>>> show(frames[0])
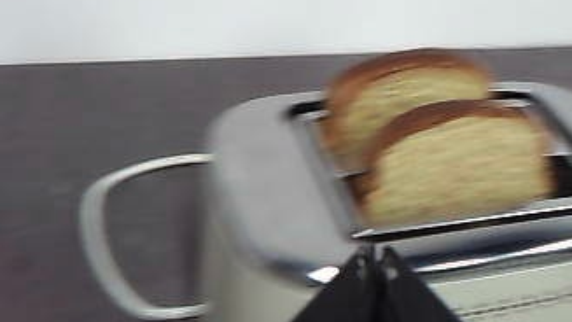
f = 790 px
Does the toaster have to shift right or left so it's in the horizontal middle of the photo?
left
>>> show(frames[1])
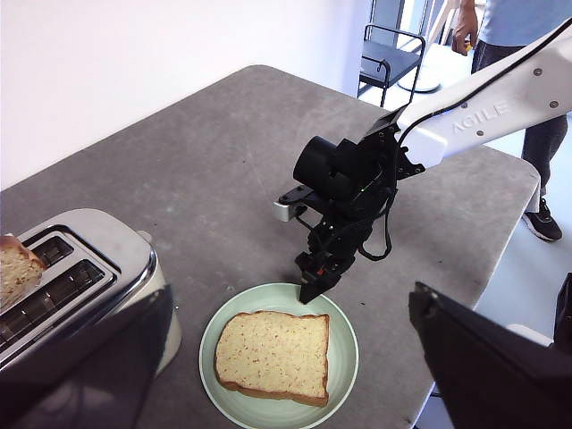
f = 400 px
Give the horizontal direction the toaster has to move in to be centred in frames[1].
right
